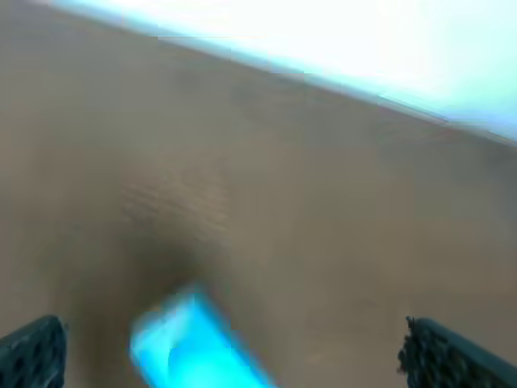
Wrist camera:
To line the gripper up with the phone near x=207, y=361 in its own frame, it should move 1 inch left and 7 inches down.
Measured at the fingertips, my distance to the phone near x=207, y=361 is 9 inches.
